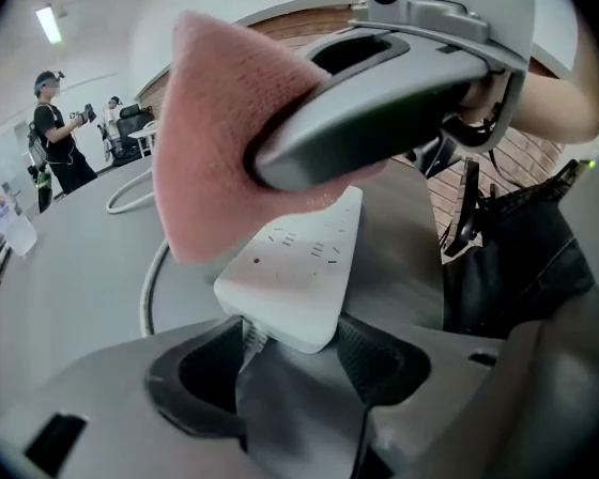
Operator: Which is farther from the spot the photo was taken from, the white power strip located at (301, 266) or the cloth located at (216, 148)?
Robot: the white power strip
Operator: Which is farther from the spot the photo was taken from, point (358, 210) or point (303, 294)?
Robot: point (358, 210)
Operator: Which is farther from the spot the photo was taken from, point (241, 330) or point (303, 251)?
Robot: point (303, 251)
Operator: Which is farther from the spot the photo was taken from, point (420, 186) or point (155, 215)?
Robot: point (420, 186)
Operator: What's the distance from my viewpoint to point (409, 222)?
Robot: roughly 9.5 in
